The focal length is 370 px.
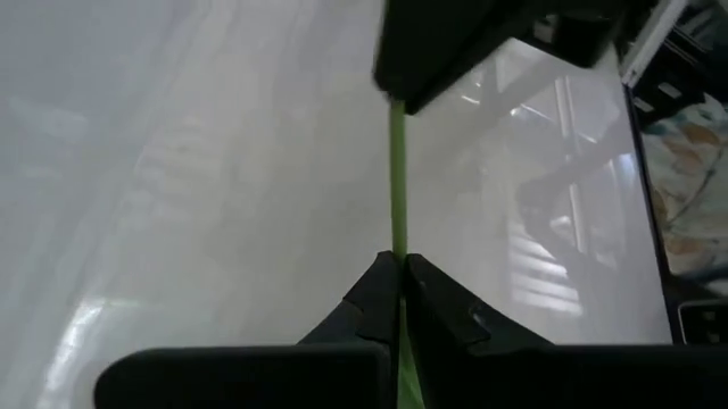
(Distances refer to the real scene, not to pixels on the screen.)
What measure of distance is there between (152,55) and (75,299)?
13.7 centimetres

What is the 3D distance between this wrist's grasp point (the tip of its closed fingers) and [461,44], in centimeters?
6.6

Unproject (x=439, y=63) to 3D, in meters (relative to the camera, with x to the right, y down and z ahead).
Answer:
(0.020, -0.040, 0.101)

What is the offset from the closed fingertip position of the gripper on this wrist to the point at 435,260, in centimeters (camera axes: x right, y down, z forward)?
(3.6, 1.7, 14.2)

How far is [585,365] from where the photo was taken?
1.37 inches

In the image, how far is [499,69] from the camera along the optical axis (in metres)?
0.360

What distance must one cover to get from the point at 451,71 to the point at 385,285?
6.2 centimetres

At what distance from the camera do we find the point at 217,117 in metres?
0.215

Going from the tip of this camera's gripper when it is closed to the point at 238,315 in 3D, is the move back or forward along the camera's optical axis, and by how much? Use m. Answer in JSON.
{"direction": "forward", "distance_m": 0.076}

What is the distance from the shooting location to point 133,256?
174 millimetres

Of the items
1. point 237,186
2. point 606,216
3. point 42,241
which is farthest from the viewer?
point 606,216

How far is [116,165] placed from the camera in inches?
7.19

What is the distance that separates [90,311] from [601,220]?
1.315ft

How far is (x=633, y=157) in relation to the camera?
16.66 inches

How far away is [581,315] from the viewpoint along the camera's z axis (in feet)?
0.983

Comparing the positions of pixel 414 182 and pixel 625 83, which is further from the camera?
pixel 625 83

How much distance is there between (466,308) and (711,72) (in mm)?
756

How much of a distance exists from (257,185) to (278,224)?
0.025m

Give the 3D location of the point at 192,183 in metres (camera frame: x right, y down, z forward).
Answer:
(-0.094, -0.013, 0.196)

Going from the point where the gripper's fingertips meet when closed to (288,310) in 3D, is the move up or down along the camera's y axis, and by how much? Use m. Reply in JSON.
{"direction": "down", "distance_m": 0.036}

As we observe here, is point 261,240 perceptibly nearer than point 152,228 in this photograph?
No

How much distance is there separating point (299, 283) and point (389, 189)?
0.296 ft

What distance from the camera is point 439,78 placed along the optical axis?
10.4 cm

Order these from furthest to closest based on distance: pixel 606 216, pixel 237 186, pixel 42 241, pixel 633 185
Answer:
pixel 633 185
pixel 606 216
pixel 237 186
pixel 42 241

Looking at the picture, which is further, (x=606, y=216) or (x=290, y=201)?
(x=606, y=216)

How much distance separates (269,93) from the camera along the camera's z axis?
0.235m

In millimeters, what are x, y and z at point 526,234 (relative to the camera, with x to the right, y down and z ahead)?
(130, 22, 300)
